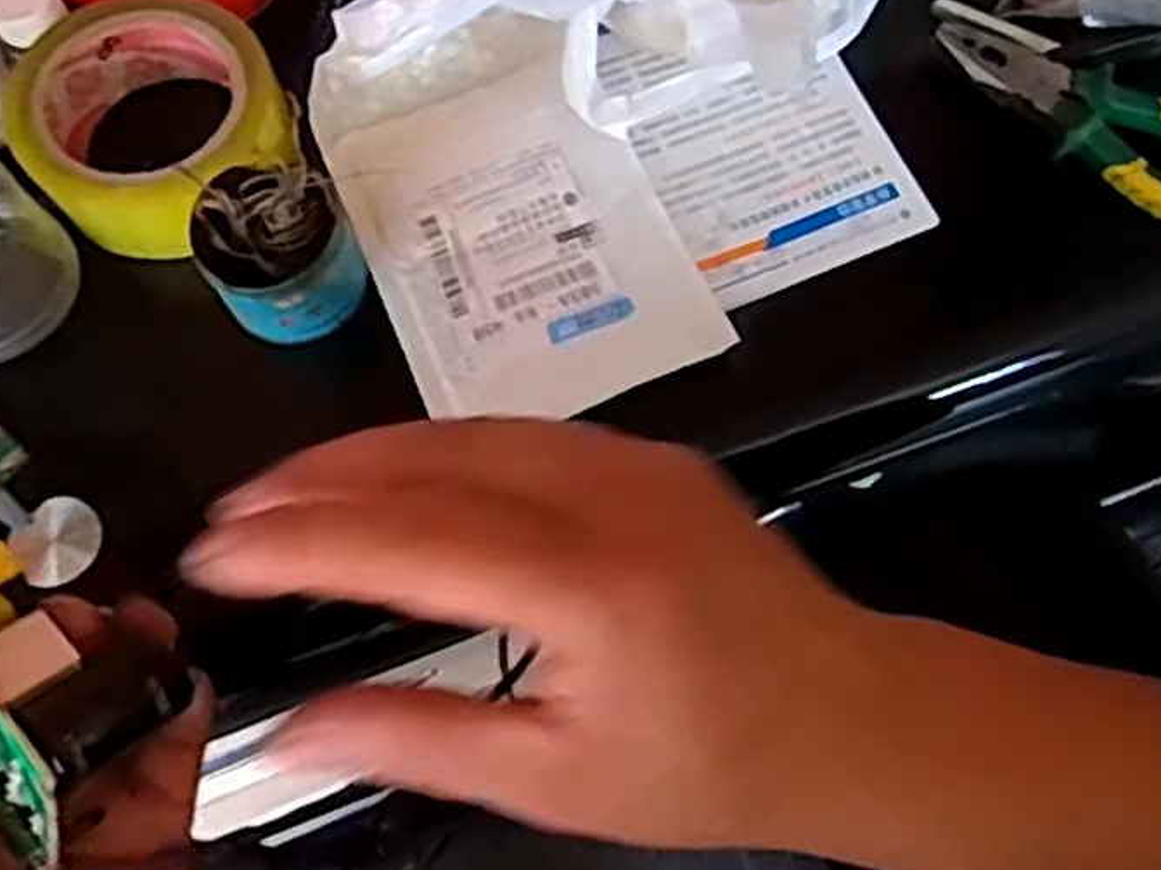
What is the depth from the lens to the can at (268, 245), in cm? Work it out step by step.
Opposite edges: (279, 165), (279, 346)
True size across the view ≈ 7.2 cm
Size in pixels = 346 - 165 = 181 px
Focal length ≈ 1140 px
Distance = focal length × true size / size in pixels = 1140 × 7.2 / 181 = 45.3 cm
